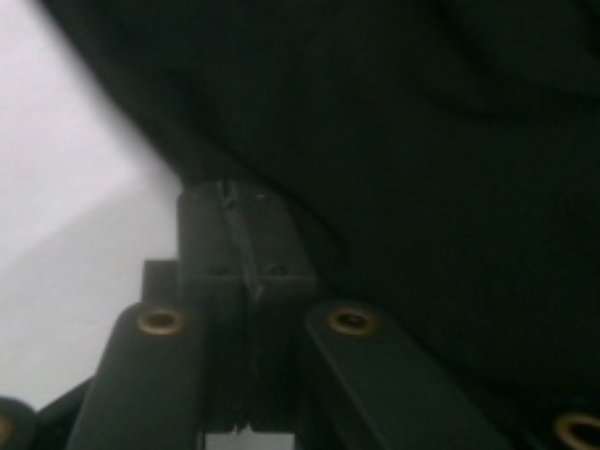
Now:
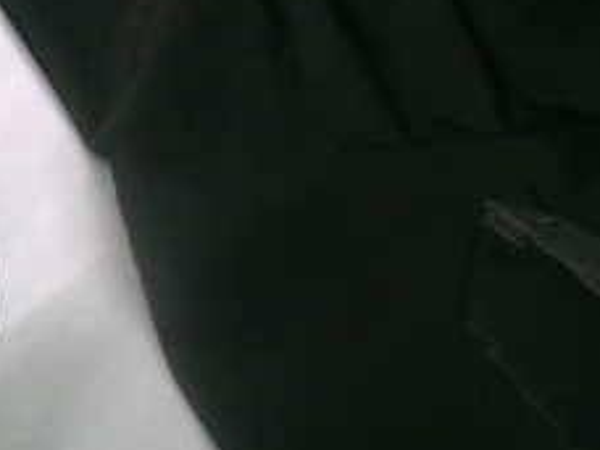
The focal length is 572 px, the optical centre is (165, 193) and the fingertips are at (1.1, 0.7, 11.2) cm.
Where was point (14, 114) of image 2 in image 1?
[14, 72]
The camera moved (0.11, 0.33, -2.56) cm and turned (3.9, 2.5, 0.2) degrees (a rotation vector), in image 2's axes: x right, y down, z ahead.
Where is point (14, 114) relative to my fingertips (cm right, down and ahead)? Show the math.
Same point in image 1: (14, 72)
Lens distortion: small
Without the rotation = (14, 72) rotated by (-3.9, -2.5, -0.2) degrees = (-11, 111)
Disparity in x = -11 - 14 = -25 px
Pixels from centre = -11 - 165 = -176 px
Depth = (focal length · move right - pixels from centre · move ahead) / disparity = (572 · 0.11 - (-176) · (-2.56)) / (-25) = (62.92 - 450.56) / (-25) = -387.64 / (-25) = 15.5 cm
Right of the camera = (x - centre x) · depth / focal length = (14 - 165) · 15.5 / 572 = -4.1 cm
Down from the camera = (y - centre y) · depth / focal length = (114 - 193) · 15.5 / 572 = -2.1 cm
From the fingertips = (right, down, depth) - fingertips = (-4.1, -2.1, 15.5) - (1.1, 0.7, 11.2) = (-5.2, -2.8, 4.3) cm
Is that point where the fingertips would close? no
